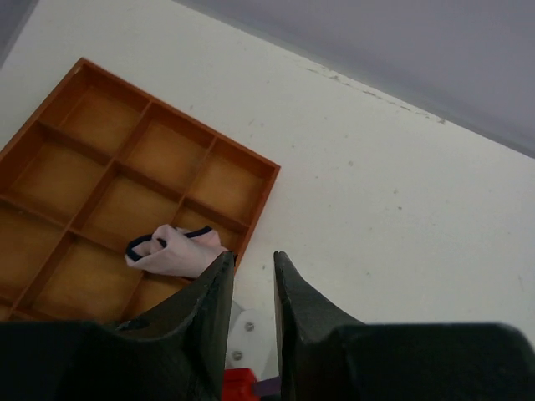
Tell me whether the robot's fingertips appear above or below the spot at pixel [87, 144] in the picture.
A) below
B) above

A

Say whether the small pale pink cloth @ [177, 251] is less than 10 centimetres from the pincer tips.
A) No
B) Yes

A

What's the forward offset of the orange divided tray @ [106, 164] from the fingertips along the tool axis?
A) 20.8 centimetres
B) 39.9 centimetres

A

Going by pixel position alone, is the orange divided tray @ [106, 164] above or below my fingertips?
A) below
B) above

B

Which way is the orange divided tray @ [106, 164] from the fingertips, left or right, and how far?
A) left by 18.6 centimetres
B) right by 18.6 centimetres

A

